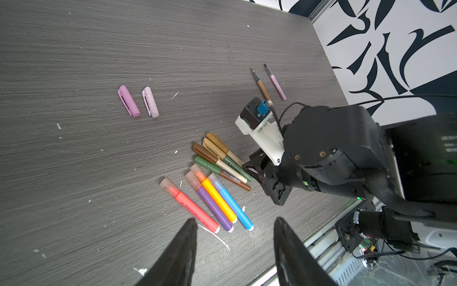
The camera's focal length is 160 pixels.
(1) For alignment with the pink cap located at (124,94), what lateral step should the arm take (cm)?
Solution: left: 20.0
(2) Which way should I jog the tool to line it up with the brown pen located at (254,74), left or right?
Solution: right
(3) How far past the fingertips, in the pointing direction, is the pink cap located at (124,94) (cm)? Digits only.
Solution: 23.7
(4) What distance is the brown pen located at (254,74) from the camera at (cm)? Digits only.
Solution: 47.0
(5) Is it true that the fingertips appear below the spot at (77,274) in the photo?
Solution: no
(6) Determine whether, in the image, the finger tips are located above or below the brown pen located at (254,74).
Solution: below
